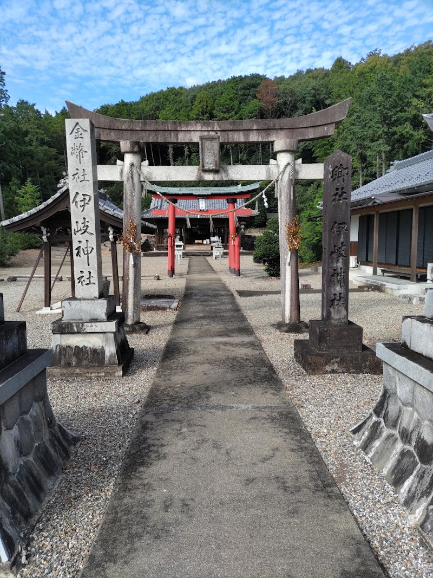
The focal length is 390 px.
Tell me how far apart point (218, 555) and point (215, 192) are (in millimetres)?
20843

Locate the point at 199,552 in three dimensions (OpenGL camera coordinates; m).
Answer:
(-0.09, -1.39, -2.05)

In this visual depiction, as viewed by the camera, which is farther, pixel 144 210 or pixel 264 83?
pixel 264 83

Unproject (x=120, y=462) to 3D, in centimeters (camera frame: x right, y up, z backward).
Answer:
(-74, -133, -299)

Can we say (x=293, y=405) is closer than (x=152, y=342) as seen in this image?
Yes

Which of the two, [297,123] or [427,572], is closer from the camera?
[427,572]

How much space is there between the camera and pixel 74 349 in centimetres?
504

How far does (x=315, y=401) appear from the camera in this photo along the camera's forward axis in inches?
164

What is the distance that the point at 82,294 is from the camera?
5.16 meters

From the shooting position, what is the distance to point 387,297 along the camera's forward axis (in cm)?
1129

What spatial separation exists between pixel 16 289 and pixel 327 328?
45.4ft

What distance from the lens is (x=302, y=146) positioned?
4772 centimetres

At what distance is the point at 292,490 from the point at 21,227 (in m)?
9.58

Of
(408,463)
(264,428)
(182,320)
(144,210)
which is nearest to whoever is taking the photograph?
(408,463)

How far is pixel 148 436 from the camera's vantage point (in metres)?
3.38

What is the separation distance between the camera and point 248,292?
12734 millimetres

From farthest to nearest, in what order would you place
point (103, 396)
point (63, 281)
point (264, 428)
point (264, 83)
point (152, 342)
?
point (264, 83) > point (63, 281) > point (152, 342) > point (103, 396) > point (264, 428)

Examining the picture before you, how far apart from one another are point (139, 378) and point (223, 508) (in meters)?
2.74

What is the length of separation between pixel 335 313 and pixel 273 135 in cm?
376

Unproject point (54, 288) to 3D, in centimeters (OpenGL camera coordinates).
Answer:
(-614, 2, -1475)

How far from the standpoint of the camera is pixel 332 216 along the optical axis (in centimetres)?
516

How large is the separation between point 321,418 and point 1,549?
8.99 ft

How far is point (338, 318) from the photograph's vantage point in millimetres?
5188
